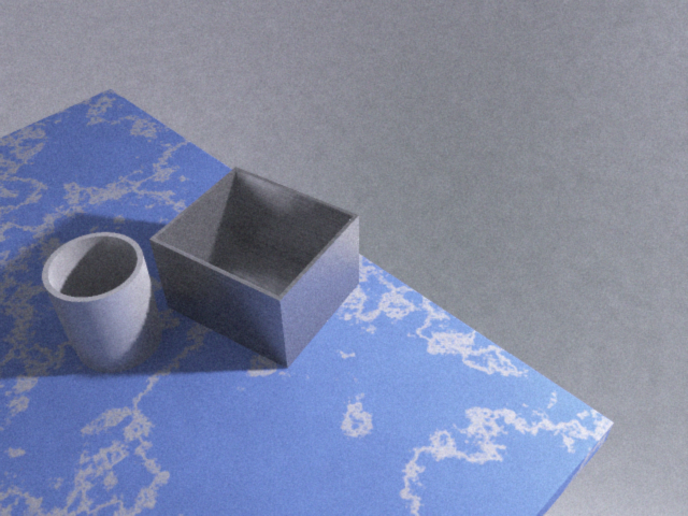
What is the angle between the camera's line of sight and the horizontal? 44 degrees
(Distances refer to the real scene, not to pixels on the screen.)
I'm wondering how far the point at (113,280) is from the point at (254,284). 12.4 cm
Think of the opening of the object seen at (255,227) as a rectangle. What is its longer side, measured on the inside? 12.5 cm
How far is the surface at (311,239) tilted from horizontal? 90 degrees
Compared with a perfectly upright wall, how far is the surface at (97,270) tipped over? 1 degree
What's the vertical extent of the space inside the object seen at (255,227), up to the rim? 8.0 cm
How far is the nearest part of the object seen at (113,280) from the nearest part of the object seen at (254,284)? 1.2 cm
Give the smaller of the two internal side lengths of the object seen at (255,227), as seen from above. 10.8 cm
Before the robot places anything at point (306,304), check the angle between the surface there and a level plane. 90 degrees
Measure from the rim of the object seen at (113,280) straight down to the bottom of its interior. 8.8 cm
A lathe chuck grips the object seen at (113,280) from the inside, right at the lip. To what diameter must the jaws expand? 6.8 cm
